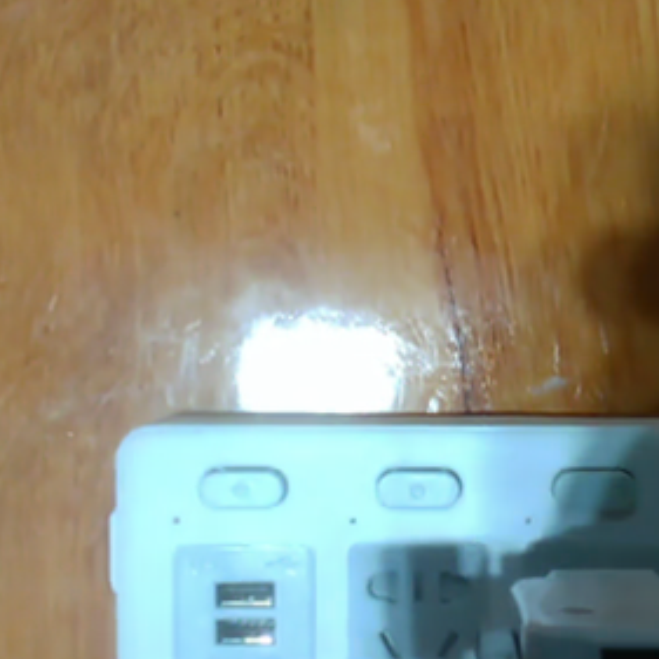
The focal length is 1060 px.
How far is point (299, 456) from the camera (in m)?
0.253
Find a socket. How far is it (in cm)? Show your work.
Position in the image: (416, 580)
Edges: (350, 612), (484, 612)
Span in pixels = 484 - 350 = 134 px
Actual span ≈ 3.2 cm
Distance = focal length · actual span / span in pixels = 1060 · 3.2 / 134 = 25.3 cm
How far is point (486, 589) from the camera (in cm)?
25.4
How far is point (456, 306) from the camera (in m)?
0.282
